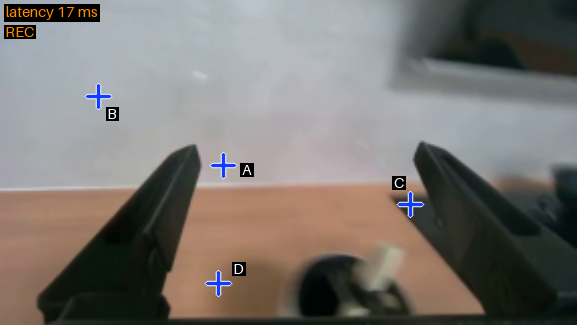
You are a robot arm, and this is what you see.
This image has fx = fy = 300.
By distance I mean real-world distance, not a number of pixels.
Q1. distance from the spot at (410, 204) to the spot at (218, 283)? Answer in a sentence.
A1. My estimate is 646 millimeters.

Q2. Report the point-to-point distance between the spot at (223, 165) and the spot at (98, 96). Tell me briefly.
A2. Straight line: 317 millimeters.

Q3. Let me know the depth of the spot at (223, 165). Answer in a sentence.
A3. Its depth is about 780 millimeters.

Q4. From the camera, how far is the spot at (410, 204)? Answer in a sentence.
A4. It's 913 millimeters away.

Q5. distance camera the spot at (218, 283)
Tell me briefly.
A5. About 531 millimeters.

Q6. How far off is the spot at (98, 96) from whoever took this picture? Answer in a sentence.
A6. It's 600 millimeters away.

